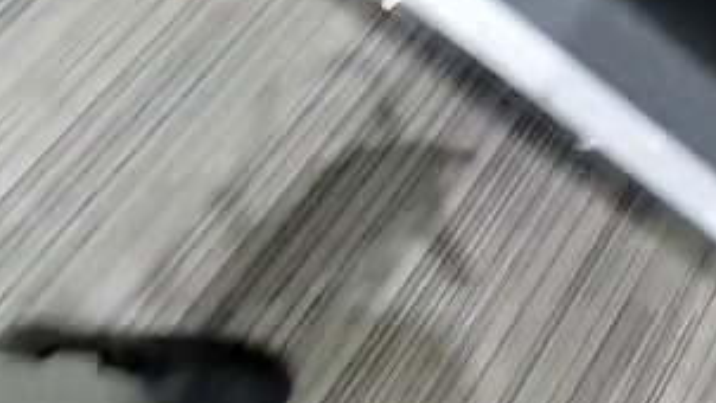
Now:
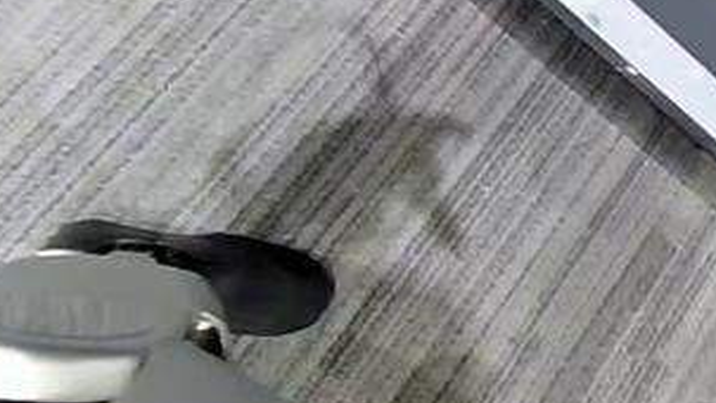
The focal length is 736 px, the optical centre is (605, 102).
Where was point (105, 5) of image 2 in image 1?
[44, 99]
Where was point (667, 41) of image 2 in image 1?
[628, 107]
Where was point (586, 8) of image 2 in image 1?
[542, 78]
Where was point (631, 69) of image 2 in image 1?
[595, 138]
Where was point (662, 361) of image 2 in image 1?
out of view
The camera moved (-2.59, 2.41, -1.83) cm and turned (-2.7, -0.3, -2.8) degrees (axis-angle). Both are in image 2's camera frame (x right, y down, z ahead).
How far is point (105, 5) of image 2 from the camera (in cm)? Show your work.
Match in image 1: (44, 99)
Lens distortion: small
With the camera's turn undone = (44, 99) rotated by (2.7, 0.3, 2.8) degrees = (51, 37)
Shift in x = 51 - 105 = -54 px
Pixels from centre = 51 - 605 = -554 px
Depth = (focal length * move right - pixels from centre * move ahead) / shift = (736 * (-2.59) - (-554) * (-1.83)) / (-54) = (-1906.24 - 1013.82) / (-54) = -2920.06 / (-54) = 54.1 cm
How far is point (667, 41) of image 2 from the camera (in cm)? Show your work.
Match in image 1: (628, 107)
Lens distortion: small
With the camera's turn undone = (628, 107) rotated by (2.7, 0.3, 2.8) degrees = (632, 74)
Shift in x = 632 - 667 = -35 px
Pixels from centre = 632 - 605 = 27 px
Depth = (focal length * move right - pixels from centre * move ahead) / shift = (736 * (-2.59) - 27 * (-1.83)) / (-35) = (-1906.24 - (-49.41)) / (-35) = -1856.83 / (-35) = 53.1 cm
